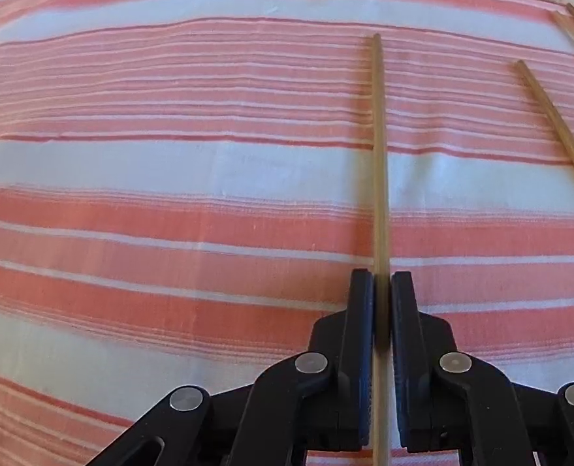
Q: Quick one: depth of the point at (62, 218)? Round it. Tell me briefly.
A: The point at (62, 218) has a depth from the camera of 15 centimeters.
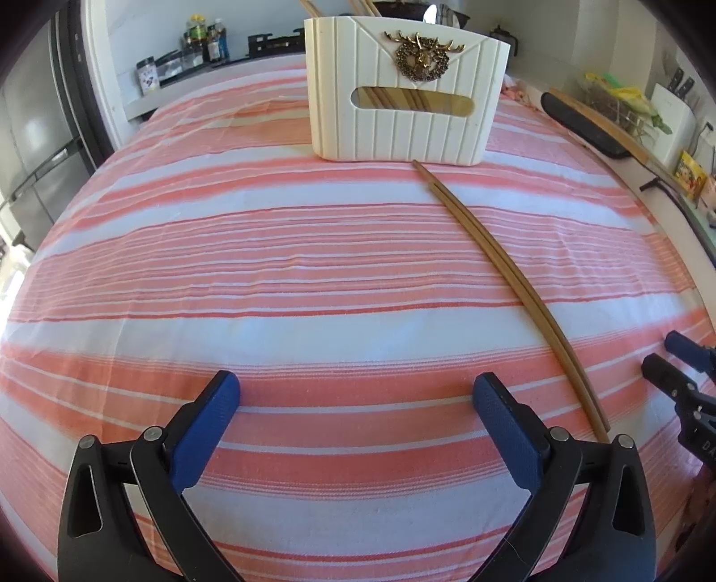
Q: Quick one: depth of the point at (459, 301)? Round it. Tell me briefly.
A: The point at (459, 301) has a depth from the camera of 13 centimeters.
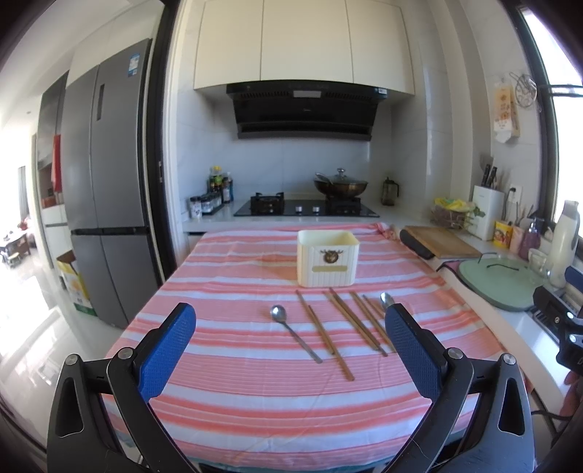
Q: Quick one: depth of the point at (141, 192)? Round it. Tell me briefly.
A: The point at (141, 192) has a depth from the camera of 92 centimeters.
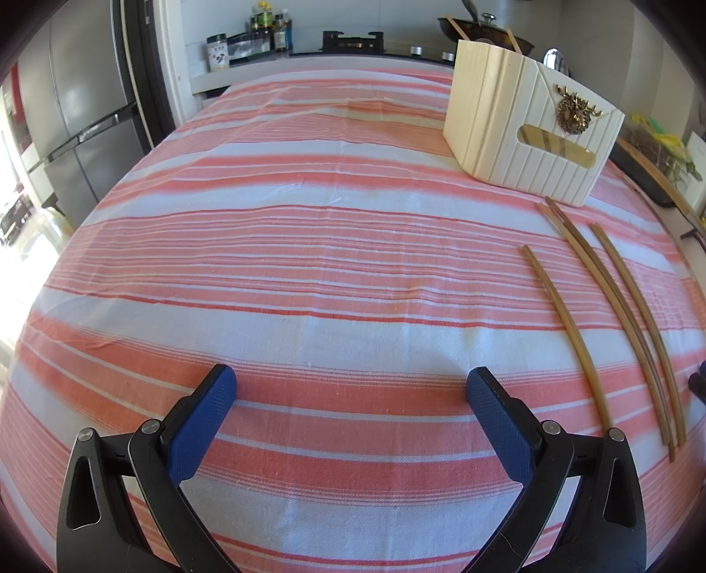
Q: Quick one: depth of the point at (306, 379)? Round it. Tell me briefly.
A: The point at (306, 379) has a depth from the camera of 11 centimeters.
